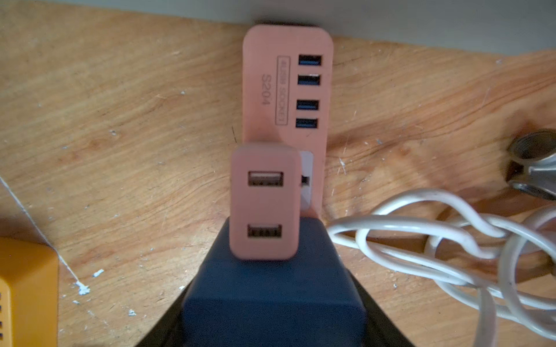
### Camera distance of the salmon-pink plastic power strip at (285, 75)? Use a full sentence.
In camera coordinates, the salmon-pink plastic power strip at (285, 75) has a depth of 96 millimetres.

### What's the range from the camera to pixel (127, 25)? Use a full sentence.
The camera sees pixel (127, 25) at a depth of 126 millimetres.

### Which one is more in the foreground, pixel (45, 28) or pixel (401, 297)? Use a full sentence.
Between pixel (45, 28) and pixel (401, 297), the one closer to the camera is pixel (45, 28).

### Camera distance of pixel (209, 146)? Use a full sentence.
The range from the camera to pixel (209, 146) is 143 millimetres.

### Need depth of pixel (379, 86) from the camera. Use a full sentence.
Seen from the camera, pixel (379, 86) lies at a depth of 136 millimetres.

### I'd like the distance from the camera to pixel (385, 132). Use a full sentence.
Seen from the camera, pixel (385, 132) lies at a depth of 142 millimetres.

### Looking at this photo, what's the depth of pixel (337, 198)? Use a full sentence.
From where the picture was taken, pixel (337, 198) is about 151 millimetres away.

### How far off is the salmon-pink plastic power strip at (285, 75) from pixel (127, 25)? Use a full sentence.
The actual distance between pixel (127, 25) and the salmon-pink plastic power strip at (285, 75) is close to 114 millimetres.

